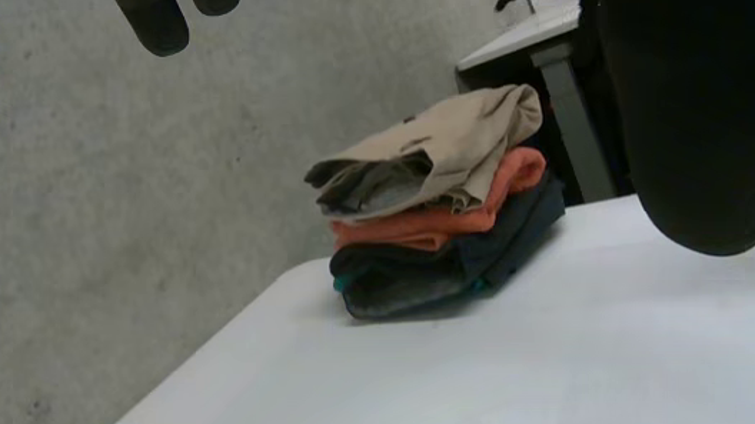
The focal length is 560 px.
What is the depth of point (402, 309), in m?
0.630
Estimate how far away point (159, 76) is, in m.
0.836
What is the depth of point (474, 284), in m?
0.583
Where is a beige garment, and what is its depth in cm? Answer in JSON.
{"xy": [459, 150], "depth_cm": 52.8}
